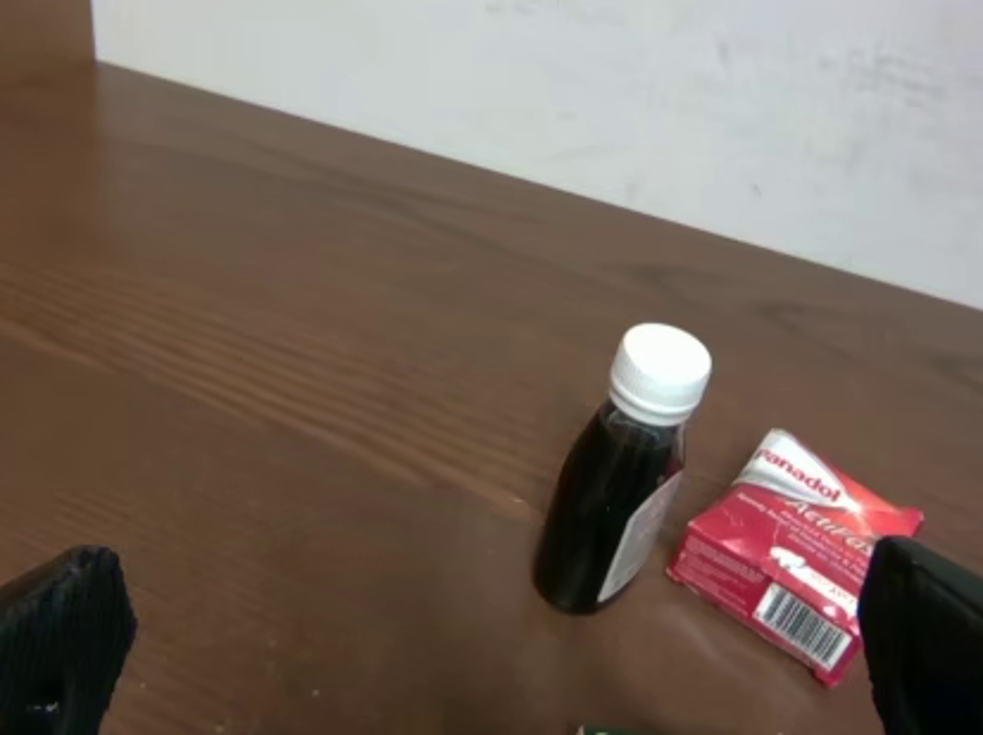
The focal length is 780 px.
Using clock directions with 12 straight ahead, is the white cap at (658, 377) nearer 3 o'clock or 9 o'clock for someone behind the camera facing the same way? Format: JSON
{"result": "3 o'clock"}
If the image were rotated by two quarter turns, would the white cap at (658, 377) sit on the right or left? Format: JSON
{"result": "left"}
